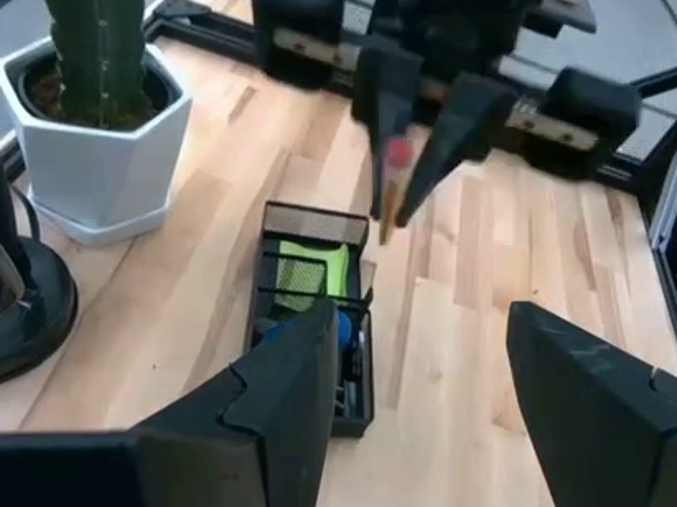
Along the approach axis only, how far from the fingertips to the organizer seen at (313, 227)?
410 mm
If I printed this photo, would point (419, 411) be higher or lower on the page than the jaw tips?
lower
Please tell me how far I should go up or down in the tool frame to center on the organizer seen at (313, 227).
down by 126 mm
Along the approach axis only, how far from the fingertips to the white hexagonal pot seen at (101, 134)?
293 mm
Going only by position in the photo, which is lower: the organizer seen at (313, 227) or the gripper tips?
the gripper tips
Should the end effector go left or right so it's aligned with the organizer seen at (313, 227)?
left
